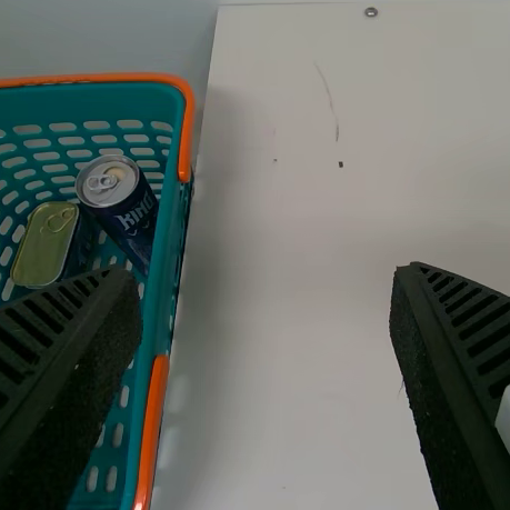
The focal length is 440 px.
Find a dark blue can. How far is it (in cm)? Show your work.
Pixel: (112, 188)
Endpoints: (105, 229), (151, 191)
Size in pixels = sqrt((151 - 105)^2 + (229 - 191)^2) = 60 px
Real size ≈ 5.2 cm
Distance from the camera = focal length * real size / size in pixels = 440 * 5.2 / 60 = 38.1 cm
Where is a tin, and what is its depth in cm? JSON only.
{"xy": [56, 243], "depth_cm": 46.3}
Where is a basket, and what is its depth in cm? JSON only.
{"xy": [17, 138], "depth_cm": 42.9}
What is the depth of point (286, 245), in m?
0.349
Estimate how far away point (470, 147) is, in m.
0.387
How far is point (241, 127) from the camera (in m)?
0.406
